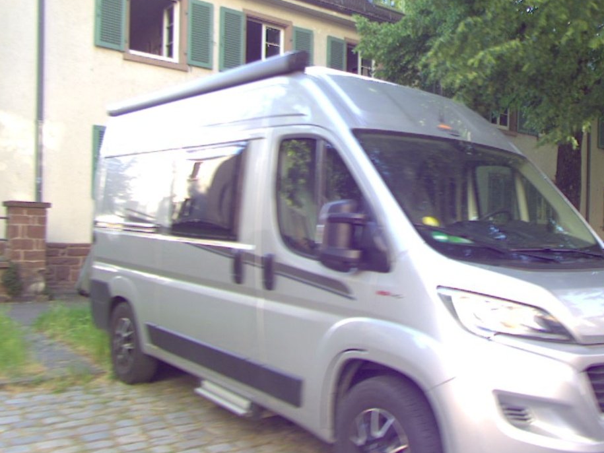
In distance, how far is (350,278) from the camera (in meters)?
3.45

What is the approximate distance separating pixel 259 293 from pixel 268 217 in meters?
0.48

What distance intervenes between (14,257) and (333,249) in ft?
28.4

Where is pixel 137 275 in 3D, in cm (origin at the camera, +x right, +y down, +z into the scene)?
(-139, 41, 574)

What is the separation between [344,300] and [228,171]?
430cm

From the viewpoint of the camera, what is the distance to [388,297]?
10.5ft

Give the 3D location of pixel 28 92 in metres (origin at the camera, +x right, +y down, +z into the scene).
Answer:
(-4.87, -2.30, 12.29)

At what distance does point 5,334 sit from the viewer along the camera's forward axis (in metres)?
6.55

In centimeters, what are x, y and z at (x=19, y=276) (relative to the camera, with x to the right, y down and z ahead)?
(-439, 76, 1070)

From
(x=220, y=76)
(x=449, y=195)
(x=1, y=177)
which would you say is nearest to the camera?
(x=220, y=76)

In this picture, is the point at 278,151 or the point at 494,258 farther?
the point at 278,151

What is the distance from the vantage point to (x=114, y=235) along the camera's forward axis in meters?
6.23

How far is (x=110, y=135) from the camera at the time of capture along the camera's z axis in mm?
6543

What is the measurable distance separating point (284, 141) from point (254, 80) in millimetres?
664

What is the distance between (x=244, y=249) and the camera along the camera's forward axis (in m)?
4.27

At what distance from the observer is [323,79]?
4003 millimetres

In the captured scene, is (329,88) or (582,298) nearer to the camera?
(582,298)

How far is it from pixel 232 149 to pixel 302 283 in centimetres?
122

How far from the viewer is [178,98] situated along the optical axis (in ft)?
17.8

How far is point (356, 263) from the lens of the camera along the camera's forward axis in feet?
11.0

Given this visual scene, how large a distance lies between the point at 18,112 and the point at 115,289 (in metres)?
7.37

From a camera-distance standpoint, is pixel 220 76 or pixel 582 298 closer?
pixel 582 298

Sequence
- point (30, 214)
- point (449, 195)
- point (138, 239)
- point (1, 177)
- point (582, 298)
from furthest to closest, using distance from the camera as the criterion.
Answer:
1. point (1, 177)
2. point (30, 214)
3. point (138, 239)
4. point (449, 195)
5. point (582, 298)
